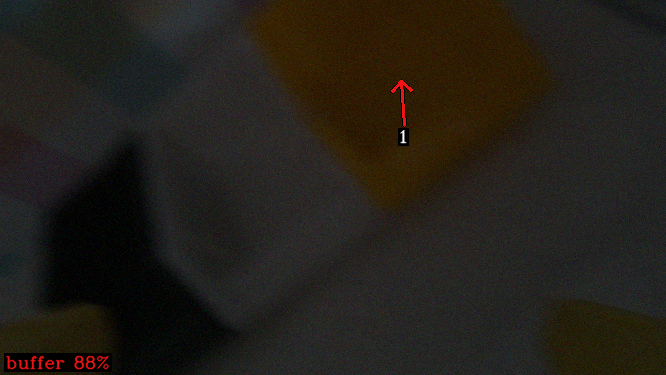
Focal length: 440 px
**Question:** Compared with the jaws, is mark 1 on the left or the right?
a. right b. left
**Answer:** a

